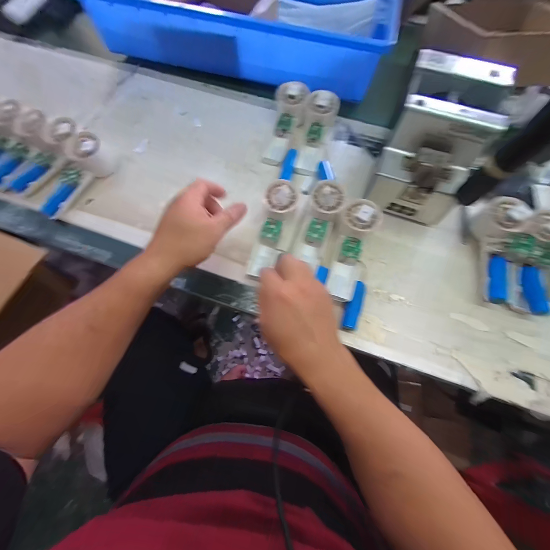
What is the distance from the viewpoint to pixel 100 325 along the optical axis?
26.2cm

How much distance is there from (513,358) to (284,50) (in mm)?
661

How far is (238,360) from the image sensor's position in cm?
103.0

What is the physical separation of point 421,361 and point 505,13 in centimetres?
84.9

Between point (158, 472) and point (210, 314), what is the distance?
0.807m

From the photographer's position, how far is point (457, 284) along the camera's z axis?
0.388 meters

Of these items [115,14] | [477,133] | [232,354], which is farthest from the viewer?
[232,354]

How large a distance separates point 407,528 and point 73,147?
25.90 inches

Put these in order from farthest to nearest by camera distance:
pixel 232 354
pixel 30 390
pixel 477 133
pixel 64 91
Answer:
pixel 232 354
pixel 64 91
pixel 477 133
pixel 30 390

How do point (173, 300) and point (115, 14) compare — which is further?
point (173, 300)

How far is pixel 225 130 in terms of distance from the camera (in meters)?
0.498

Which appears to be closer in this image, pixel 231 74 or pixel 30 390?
pixel 30 390

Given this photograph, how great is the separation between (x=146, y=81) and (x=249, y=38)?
22.8 centimetres

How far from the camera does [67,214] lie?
430 millimetres

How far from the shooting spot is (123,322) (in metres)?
0.279

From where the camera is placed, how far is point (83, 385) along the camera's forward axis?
10.58 inches

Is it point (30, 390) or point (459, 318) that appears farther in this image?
point (459, 318)

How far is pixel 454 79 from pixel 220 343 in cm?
102.5

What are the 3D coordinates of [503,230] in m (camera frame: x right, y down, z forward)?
(0.339, -0.065, 0.373)

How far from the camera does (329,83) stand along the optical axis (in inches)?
19.93

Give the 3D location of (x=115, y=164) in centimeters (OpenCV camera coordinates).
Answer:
(-29.2, -20.2, 45.8)

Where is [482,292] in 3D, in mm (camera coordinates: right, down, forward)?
(306, 25, 369)

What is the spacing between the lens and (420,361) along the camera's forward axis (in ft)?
1.158
